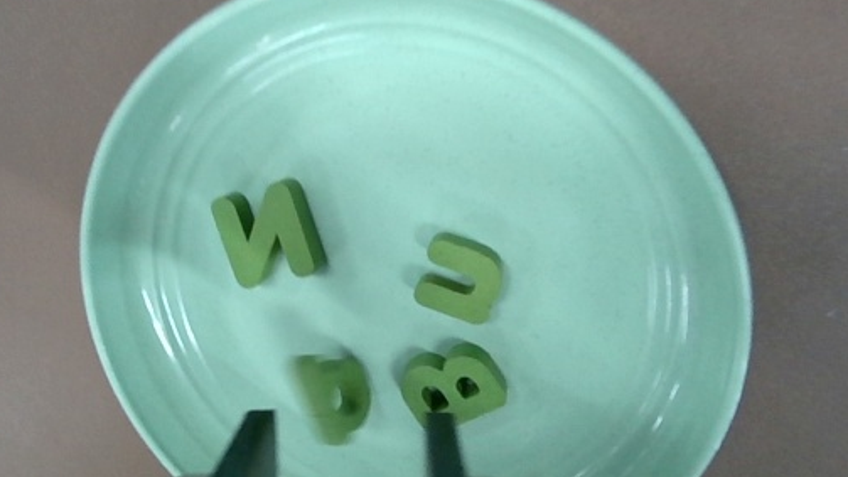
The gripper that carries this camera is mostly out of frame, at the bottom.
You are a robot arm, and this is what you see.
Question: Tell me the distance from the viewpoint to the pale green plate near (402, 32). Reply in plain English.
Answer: It's roughly 0.182 meters from the lens.

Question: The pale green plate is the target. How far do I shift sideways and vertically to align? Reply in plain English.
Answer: 0.014 meters to the right and 0.114 meters up.

